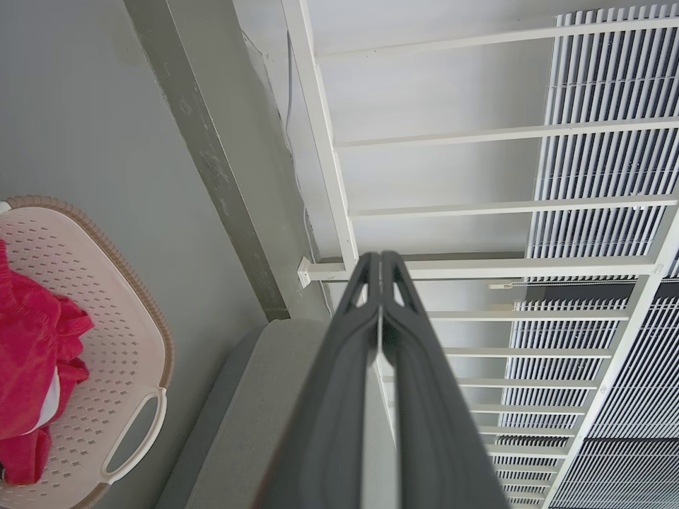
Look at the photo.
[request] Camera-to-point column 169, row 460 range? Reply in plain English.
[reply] Roughly 63.2 cm.
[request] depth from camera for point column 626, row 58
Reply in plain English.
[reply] It's 67.0 cm away.
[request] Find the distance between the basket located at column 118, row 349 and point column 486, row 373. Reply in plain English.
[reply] About 121.4 cm apart.
